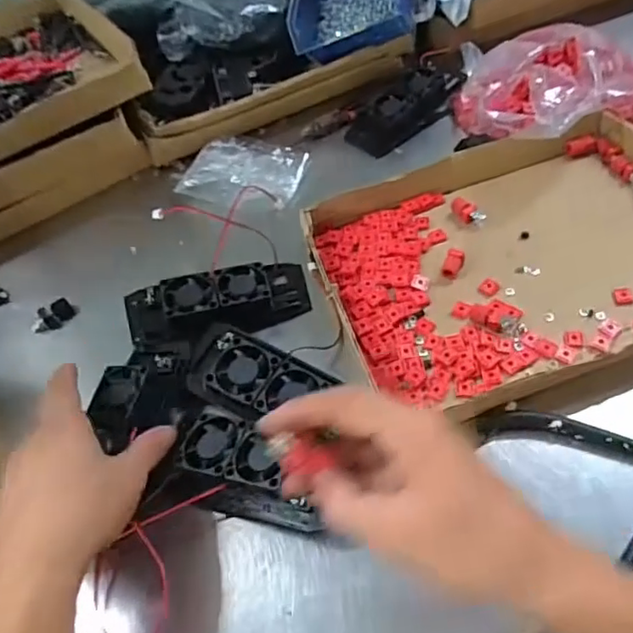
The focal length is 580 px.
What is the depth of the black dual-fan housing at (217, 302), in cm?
46.1
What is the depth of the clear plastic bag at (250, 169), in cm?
56.5
